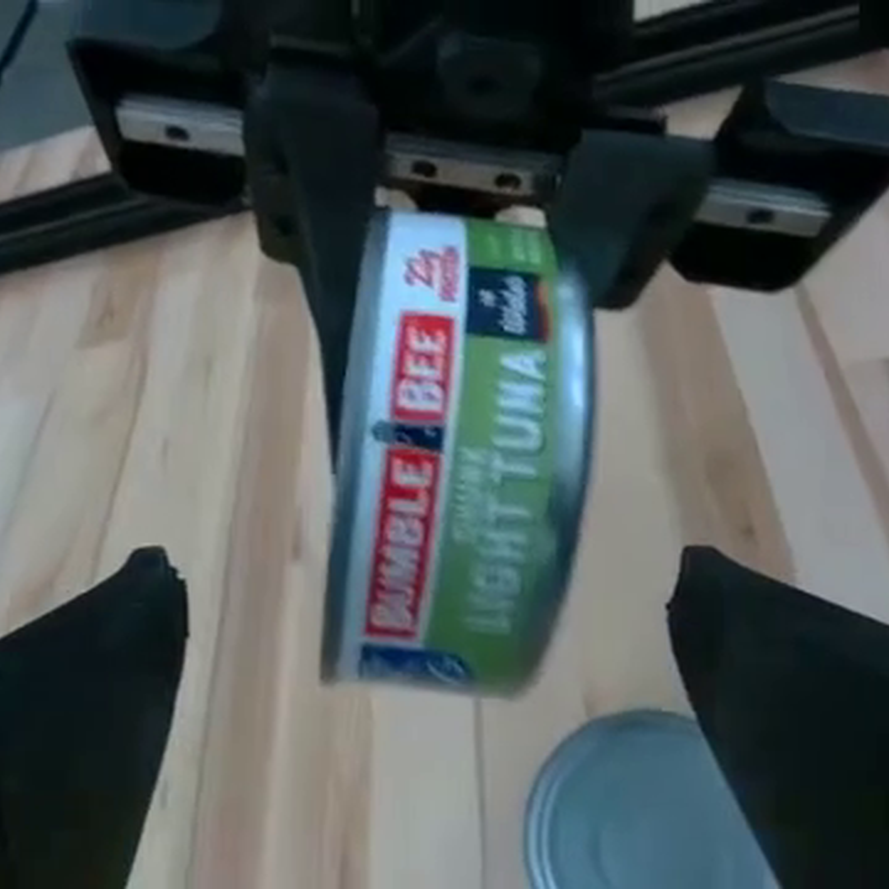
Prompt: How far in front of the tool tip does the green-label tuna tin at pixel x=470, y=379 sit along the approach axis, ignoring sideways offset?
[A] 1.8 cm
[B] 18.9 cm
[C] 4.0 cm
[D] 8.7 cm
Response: A

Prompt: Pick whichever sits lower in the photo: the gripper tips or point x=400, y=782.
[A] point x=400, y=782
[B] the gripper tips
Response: A

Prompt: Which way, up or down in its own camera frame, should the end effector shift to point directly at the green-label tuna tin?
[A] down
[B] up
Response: B

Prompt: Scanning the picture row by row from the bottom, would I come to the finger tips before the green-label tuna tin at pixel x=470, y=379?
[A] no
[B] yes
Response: B

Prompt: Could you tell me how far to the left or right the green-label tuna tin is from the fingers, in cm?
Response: 0.7 cm right

